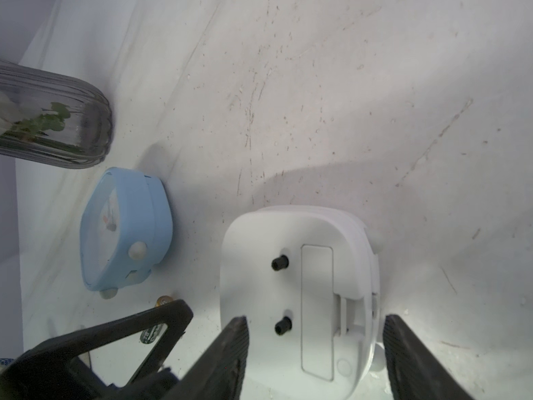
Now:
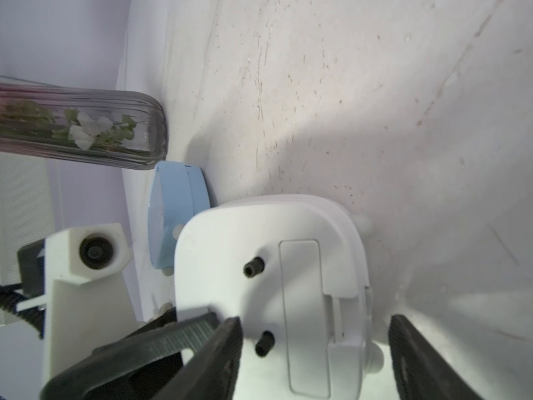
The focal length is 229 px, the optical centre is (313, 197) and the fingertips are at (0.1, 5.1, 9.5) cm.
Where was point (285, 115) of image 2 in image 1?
[276, 150]
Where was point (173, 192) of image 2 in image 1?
[131, 202]
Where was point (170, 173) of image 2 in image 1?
[127, 182]
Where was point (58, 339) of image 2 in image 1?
out of view
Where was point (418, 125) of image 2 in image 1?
[396, 186]
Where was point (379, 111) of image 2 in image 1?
[366, 169]
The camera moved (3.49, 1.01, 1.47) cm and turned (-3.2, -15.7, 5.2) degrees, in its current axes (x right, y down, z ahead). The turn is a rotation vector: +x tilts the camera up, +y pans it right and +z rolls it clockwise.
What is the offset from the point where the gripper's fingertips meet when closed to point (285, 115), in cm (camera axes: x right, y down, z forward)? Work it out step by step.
In image 1: (276, 150)
Lens distortion: small
With the camera's turn undone = (276, 150) rotated by (3.2, 15.7, -5.2) degrees = (334, 138)
Shift in x = 334 - 285 = 49 px
Pixels from centre = 334 - 313 = 21 px
Depth = (focal length * move right - pixels from centre * move ahead) / shift = (229 * 3.49 - 21 * 1.47) / 49 = (799.21 - 30.87) / 49 = 768.34 / 49 = 15.7 cm
Right of the camera ~ -1.9 cm
Down from the camera ~ -5.3 cm
Offset = (right, down, depth) - fingertips = (-1.9, -5.3, 15.7) - (0.1, 5.1, 9.5) = (-2.0, -10.4, 6.2) cm
Is that point where the fingertips would close? no
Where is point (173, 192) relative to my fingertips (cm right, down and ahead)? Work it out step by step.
In image 1: (131, 202)
Lens distortion: small
With the camera's turn undone = (131, 202) rotated by (3.2, 15.7, -5.2) degrees = (217, 201)
Shift in x = 217 - 173 = 44 px
Pixels from centre = 217 - 313 = -96 px
Depth = (focal length * move right - pixels from centre * move ahead) / shift = (229 * 3.49 - (-96) * 1.47) / 44 = (799.21 - (-141.12)) / 44 = 940.33 / 44 = 21.4 cm
Right of the camera = (x - centre x) * depth / focal length = (173 - 313) * 21.4 / 229 = -13.1 cm
Down from the camera = (y - centre y) * depth / focal length = (192 - 197) * 21.4 / 229 = -0.5 cm
Offset = (right, down, depth) - fingertips = (-13.1, -0.5, 21.4) - (0.1, 5.1, 9.5) = (-13.2, -5.6, 11.9) cm
Is that point where the fingertips would close? no
